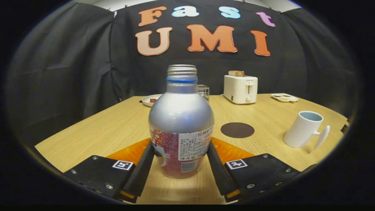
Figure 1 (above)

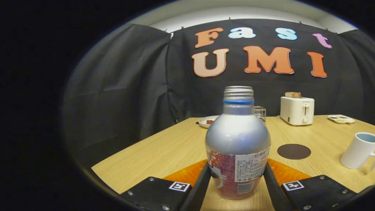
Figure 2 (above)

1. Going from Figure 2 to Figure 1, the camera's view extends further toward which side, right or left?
right
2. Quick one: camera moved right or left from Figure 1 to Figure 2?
left
